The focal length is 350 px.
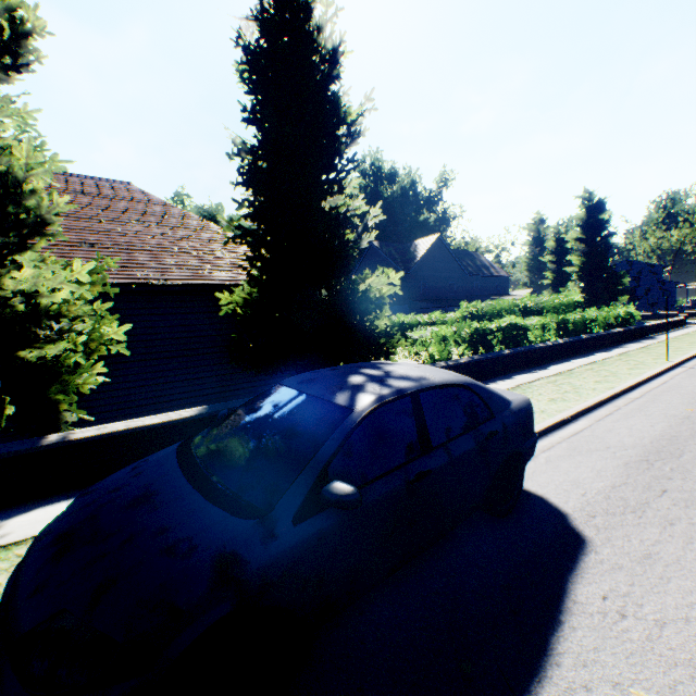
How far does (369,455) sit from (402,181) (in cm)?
6386

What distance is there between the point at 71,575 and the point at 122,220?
11667 mm

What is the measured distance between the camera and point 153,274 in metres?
9.16

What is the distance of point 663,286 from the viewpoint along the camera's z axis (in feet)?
179

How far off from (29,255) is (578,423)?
367 inches

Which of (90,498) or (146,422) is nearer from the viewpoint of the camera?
(90,498)

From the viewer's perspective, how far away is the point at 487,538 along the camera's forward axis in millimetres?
3404

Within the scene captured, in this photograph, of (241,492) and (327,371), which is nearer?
(241,492)

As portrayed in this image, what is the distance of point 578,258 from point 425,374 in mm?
48451

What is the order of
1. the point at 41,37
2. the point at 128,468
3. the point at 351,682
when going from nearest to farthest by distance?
the point at 351,682 < the point at 128,468 < the point at 41,37

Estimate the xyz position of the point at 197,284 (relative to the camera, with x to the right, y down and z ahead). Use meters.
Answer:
(-4.11, -1.74, 9.50)

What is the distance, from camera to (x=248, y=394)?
10680 mm

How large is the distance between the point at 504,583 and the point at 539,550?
608 mm

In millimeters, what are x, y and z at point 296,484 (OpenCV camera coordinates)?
(-331, 873, 2227)

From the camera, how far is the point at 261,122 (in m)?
7.46

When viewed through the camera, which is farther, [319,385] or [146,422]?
[146,422]

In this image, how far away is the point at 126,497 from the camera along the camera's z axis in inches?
96.7

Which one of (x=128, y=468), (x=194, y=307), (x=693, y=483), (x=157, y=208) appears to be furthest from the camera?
(x=157, y=208)

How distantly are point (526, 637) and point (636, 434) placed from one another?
5062mm

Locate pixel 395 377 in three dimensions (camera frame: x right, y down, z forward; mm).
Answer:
(451, 285, 3314)

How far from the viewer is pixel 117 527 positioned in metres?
2.15

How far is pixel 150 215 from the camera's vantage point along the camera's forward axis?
11594 mm

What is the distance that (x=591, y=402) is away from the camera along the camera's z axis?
7484 millimetres
